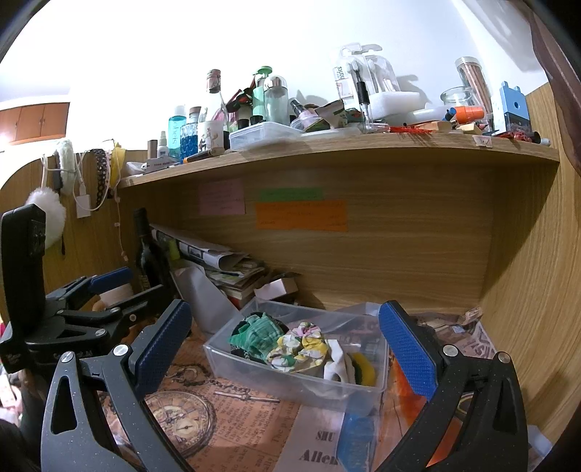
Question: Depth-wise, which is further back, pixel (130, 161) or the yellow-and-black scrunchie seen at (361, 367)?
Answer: pixel (130, 161)

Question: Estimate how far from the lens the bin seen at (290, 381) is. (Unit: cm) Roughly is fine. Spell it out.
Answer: twenty-five centimetres

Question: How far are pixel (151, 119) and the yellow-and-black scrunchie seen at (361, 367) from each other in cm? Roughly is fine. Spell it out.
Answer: ninety centimetres

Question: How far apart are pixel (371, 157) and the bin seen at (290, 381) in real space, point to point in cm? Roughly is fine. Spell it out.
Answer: thirty-one centimetres

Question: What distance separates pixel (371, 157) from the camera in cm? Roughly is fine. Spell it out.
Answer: twenty-seven centimetres

